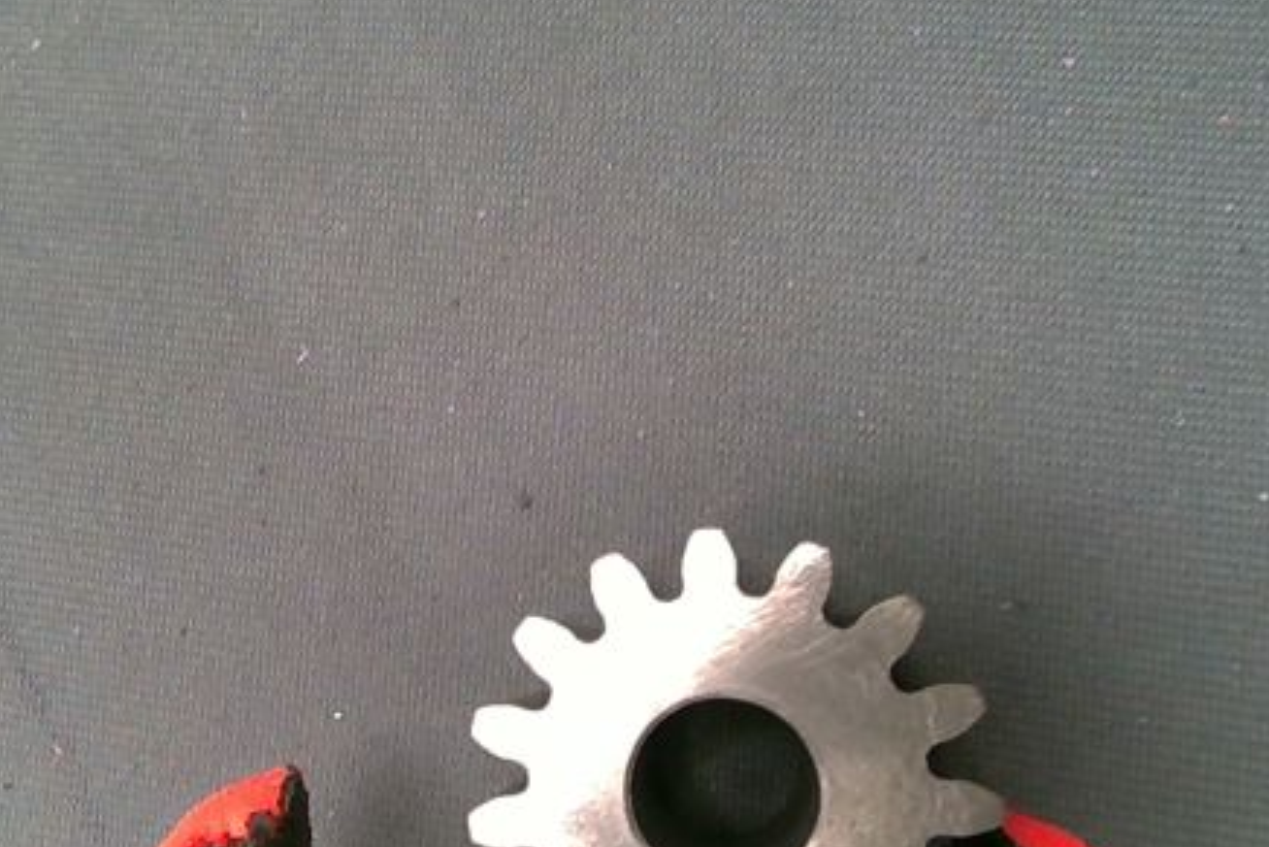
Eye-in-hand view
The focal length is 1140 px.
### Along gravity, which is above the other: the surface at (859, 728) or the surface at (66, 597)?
The surface at (859, 728).

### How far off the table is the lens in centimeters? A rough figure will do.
12 centimetres.

